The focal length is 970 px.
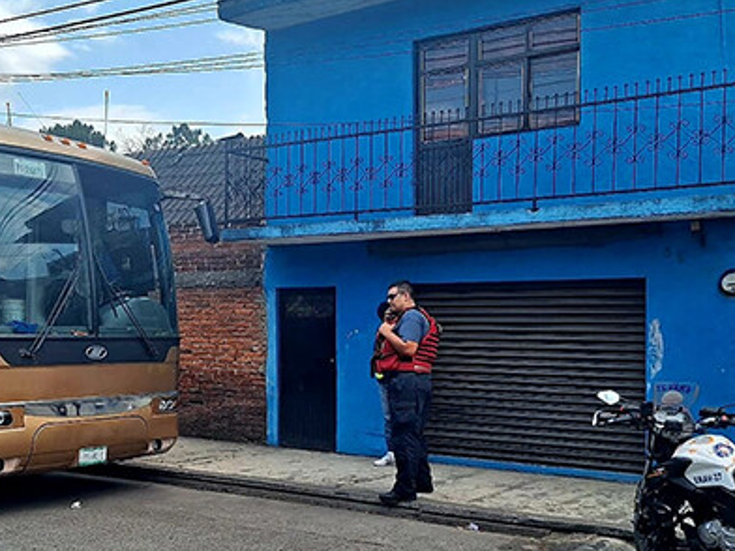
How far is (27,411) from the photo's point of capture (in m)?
7.82

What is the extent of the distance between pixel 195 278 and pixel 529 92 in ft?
16.4

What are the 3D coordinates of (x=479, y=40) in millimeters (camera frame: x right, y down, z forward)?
(1247, -2655, 11065)

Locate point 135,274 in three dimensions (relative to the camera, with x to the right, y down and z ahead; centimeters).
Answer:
(-217, -1, 894)

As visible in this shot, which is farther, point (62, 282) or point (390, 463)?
point (390, 463)

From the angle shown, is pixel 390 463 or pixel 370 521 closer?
pixel 370 521

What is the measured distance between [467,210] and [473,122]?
3.43 feet

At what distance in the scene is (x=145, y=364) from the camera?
29.4ft

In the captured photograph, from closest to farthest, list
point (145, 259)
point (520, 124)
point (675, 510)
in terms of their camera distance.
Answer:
point (675, 510) → point (145, 259) → point (520, 124)

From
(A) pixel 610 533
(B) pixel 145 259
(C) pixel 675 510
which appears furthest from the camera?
(B) pixel 145 259

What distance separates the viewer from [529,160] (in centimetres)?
1051

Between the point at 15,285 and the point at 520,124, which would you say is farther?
the point at 520,124

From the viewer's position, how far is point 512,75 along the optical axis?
10.8 m

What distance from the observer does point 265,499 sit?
9.15 metres

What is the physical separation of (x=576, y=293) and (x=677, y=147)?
178 centimetres

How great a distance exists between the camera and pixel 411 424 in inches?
329

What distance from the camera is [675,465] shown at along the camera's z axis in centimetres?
622

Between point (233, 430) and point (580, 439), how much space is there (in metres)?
4.62

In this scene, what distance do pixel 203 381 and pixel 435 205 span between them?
4.12 metres

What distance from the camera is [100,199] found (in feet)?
28.6

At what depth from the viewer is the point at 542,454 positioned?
34.1 ft

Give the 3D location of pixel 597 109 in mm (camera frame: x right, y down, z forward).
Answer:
(2341, -1703, 10167)

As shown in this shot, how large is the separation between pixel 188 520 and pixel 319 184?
200 inches
